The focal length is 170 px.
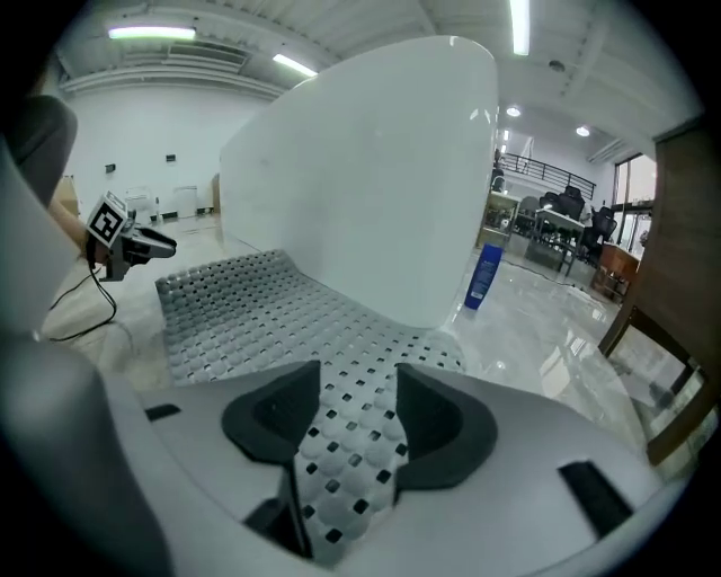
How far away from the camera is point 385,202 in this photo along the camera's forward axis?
27.8 centimetres

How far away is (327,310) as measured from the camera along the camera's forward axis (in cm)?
33.1

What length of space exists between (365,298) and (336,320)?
8.5 centimetres

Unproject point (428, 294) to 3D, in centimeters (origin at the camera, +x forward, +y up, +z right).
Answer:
(30.1, -2.2, 12.1)

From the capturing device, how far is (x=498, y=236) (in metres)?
2.103

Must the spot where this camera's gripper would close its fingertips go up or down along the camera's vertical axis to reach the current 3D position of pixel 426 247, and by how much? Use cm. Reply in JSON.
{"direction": "up", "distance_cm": 11.1}

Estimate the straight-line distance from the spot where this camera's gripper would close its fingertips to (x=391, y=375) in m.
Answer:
0.144

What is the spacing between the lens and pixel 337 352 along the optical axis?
24.5 centimetres

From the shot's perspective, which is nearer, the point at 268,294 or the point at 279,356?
the point at 279,356

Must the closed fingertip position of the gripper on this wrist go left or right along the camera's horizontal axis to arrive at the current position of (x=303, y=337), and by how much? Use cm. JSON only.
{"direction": "left", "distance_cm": 8.8}

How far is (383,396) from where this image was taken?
18.9 centimetres

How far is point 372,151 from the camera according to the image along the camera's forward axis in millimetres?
256

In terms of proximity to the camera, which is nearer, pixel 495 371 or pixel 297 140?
pixel 495 371

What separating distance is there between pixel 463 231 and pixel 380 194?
0.504 ft

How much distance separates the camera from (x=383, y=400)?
7.22 inches

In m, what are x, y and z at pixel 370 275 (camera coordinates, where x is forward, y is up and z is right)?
(0.341, 0.014, 0.015)

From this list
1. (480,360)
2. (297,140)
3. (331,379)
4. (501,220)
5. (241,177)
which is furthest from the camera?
(501,220)

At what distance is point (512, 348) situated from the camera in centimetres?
27.9

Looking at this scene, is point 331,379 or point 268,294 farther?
point 268,294

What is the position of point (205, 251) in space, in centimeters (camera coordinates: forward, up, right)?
(58.2, 13.4, -68.6)

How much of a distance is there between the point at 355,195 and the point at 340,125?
0.153 meters

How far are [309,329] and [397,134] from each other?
0.358m

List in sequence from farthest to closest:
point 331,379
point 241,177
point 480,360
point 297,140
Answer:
point 241,177
point 297,140
point 480,360
point 331,379

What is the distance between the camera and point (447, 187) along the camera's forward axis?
223 mm

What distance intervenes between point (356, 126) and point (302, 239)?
0.289 meters

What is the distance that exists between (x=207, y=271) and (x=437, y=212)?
0.476 metres

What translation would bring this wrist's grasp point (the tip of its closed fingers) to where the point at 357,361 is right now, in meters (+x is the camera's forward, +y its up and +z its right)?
(0.128, -0.061, 0.000)
